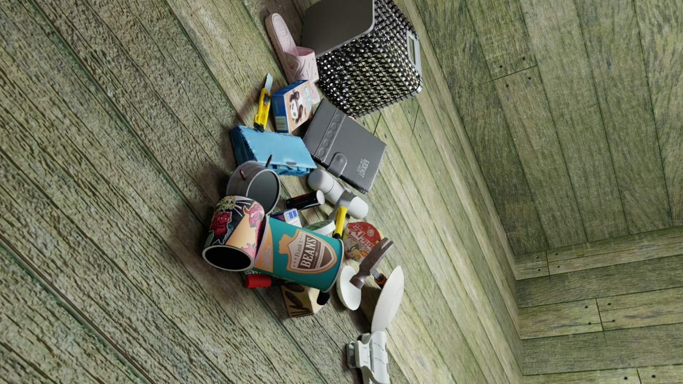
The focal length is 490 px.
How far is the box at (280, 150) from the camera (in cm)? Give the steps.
Endpoints: (232, 145), (314, 162)
Real size ~ 17.4 cm
Apparent size = sqrt((314 - 232)**2 + (162 - 145)**2) = 84 px
Depth = focal length * real size / apparent size = 490 * 17.4 / 84 = 101.5 cm
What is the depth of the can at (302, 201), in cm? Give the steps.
Endpoints: (285, 206), (324, 196)
Real size ~ 8.4 cm
Apparent size = sqrt((324 - 285)**2 + (206 - 196)**2) = 40 px
Depth = focal length * real size / apparent size = 490 * 8.4 / 40 = 102.9 cm
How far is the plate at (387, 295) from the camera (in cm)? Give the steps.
Endpoints: (400, 265), (375, 331)
Real size ~ 18.0 cm
Apparent size = sqrt((400 - 375)**2 + (331 - 265)**2) = 71 px
Depth = focal length * real size / apparent size = 490 * 18.0 / 71 = 124.2 cm
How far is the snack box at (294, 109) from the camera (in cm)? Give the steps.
Endpoints: (291, 83), (291, 131)
Real size ~ 11.1 cm
Apparent size = 131 - 83 = 48 px
Depth = focal length * real size / apparent size = 490 * 11.1 / 48 = 113.3 cm
